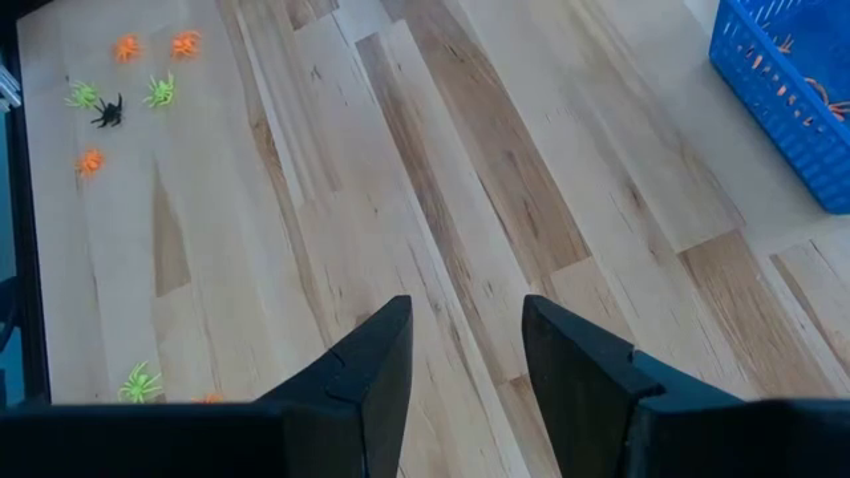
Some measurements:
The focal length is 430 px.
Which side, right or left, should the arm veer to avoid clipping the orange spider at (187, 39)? right
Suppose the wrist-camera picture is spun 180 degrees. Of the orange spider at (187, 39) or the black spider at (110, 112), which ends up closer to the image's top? the black spider
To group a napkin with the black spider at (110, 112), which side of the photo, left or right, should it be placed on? left
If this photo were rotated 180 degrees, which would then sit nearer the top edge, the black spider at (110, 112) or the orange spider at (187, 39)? the black spider
